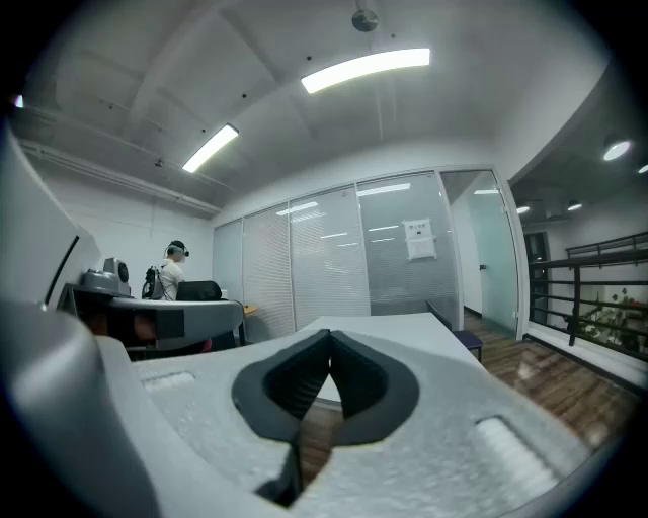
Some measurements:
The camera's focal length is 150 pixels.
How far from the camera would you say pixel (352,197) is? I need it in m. 2.10
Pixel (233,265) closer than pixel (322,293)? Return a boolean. false
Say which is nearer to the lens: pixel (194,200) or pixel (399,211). pixel (399,211)
